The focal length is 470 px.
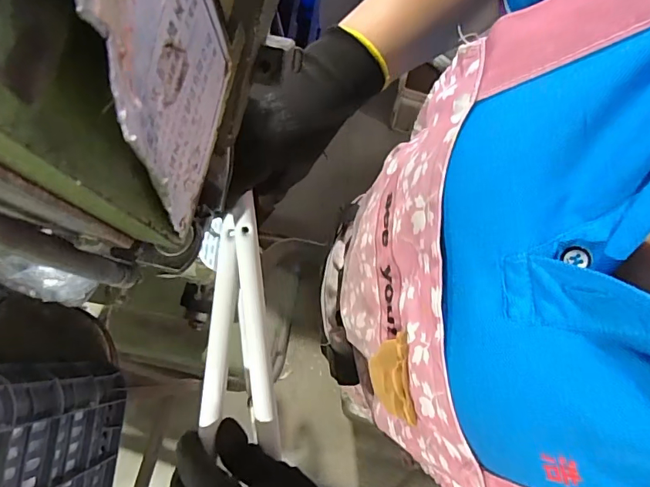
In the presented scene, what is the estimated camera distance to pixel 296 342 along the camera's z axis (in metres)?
1.370

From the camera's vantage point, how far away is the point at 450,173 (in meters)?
0.213

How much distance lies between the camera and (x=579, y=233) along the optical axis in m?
0.185

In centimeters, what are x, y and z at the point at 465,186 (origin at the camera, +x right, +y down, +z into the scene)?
(6.2, -2.5, 20.8)

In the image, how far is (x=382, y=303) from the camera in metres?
0.305

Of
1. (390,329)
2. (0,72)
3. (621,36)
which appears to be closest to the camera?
(0,72)

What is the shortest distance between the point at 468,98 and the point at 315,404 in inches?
49.24

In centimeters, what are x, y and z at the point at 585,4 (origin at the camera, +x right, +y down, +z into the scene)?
(10.4, -9.5, 18.7)

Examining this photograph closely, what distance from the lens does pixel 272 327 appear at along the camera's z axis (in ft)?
4.345

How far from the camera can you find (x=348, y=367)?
479mm

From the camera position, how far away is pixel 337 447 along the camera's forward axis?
132.7 cm

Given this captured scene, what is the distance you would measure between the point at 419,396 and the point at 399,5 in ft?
0.841

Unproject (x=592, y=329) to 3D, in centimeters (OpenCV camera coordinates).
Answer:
(9.8, 3.2, 17.2)

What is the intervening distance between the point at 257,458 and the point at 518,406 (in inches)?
7.83

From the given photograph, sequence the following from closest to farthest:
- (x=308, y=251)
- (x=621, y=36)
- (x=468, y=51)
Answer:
(x=621, y=36)
(x=468, y=51)
(x=308, y=251)

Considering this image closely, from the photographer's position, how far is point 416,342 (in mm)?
242

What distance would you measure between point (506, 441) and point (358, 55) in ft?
0.815

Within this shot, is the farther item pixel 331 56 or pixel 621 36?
pixel 331 56

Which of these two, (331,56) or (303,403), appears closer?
(331,56)

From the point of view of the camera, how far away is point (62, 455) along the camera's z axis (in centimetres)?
55.5

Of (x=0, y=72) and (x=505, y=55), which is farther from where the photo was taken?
(x=505, y=55)

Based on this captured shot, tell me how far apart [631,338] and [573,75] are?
10.4cm

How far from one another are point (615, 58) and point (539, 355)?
0.118 meters
